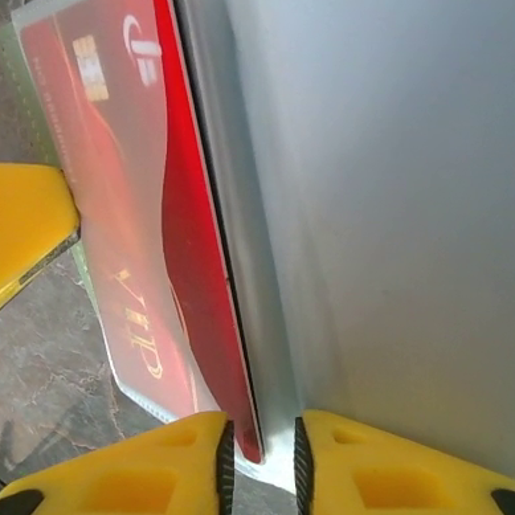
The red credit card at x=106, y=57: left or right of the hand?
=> Left
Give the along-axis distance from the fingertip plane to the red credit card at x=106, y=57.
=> Approx. 0.023 metres
